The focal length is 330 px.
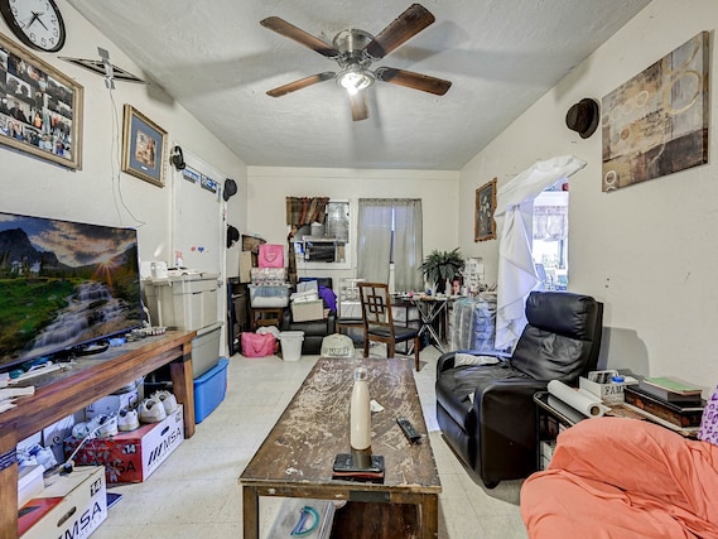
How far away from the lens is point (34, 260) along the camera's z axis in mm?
1445

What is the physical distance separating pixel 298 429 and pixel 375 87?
2.54 m

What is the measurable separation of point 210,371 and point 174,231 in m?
1.27

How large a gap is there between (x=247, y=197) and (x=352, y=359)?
142 inches

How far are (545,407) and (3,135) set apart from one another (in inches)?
112

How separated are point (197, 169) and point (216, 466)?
273 cm

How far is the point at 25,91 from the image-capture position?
1616 mm

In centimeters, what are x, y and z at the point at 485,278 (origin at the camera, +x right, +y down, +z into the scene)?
(148, 10, 381)

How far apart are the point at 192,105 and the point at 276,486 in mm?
3255

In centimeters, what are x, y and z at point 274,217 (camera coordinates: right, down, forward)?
(-129, -80, 508)

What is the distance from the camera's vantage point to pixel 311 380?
74.6 inches

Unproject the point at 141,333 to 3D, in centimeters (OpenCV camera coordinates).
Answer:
(-137, 41, 211)

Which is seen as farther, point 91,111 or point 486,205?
point 486,205

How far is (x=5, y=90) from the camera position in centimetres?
153

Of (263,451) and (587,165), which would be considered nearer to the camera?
(263,451)

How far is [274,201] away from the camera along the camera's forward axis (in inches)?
200

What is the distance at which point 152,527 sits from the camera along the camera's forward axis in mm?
1494

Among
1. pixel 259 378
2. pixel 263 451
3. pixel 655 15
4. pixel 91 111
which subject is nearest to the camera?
pixel 263 451

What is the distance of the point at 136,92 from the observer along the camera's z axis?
2.46 meters

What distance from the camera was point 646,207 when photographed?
5.78ft

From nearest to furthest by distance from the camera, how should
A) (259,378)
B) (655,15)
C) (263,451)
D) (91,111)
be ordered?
(263,451), (655,15), (91,111), (259,378)

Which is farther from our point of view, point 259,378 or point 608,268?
point 259,378

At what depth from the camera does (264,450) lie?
1197 millimetres
